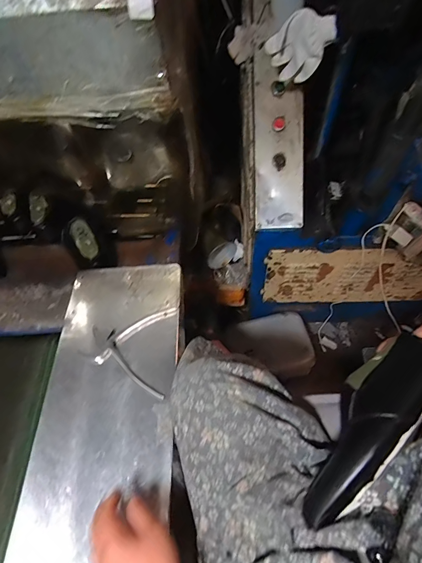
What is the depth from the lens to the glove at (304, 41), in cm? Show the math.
Edges: (336, 16), (278, 78)
Real span across the line of sight: about 17.6 cm
Span in pixels = sqrt((336 - 278)^2 + (78 - 16)^2) = 85 px
Focal length: about 340 px
Depth = focal length * real span / span in pixels = 340 * 17.6 / 85 = 70.4 cm
